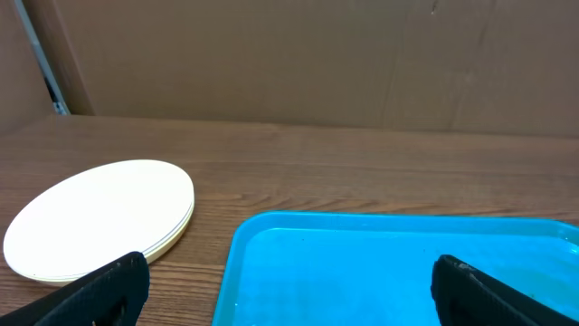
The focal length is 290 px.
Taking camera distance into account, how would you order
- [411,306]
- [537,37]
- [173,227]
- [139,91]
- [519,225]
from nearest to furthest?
[411,306], [173,227], [519,225], [537,37], [139,91]

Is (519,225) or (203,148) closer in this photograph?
(519,225)

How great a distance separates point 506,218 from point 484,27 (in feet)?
1.14

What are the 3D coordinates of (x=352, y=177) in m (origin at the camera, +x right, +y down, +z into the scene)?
(0.093, 0.021, 0.447)

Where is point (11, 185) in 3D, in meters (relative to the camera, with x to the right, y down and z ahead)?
(-0.392, 0.029, 0.408)

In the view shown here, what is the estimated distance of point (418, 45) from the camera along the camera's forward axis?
0.52 m

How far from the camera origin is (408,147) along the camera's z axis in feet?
1.79

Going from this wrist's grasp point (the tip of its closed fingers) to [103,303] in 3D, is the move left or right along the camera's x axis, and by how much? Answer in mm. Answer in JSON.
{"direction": "left", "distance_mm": 47}

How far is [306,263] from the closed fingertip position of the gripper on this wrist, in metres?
0.22

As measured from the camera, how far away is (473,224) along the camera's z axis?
13.63 inches

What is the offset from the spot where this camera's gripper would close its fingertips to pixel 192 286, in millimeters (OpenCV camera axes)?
(-92, 82, 181)

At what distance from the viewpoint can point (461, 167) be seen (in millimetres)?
487

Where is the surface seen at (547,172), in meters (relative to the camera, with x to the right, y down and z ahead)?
(0.422, 0.014, 0.477)

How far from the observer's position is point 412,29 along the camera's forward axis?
509 mm

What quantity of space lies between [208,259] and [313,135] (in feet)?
1.11

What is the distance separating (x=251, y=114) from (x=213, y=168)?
19.9cm

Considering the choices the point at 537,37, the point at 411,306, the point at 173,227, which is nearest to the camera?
the point at 411,306

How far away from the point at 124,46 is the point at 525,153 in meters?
0.78

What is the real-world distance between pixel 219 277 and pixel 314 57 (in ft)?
1.38

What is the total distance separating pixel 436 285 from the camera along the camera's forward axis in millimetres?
94

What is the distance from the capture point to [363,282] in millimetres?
282

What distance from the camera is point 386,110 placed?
0.59 metres

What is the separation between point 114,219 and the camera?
342mm

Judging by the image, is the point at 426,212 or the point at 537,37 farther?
the point at 537,37

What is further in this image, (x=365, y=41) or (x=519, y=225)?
(x=365, y=41)

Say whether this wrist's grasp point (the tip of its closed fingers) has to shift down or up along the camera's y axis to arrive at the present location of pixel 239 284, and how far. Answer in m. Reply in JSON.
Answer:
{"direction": "down", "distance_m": 0.079}

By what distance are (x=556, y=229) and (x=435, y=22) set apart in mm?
364
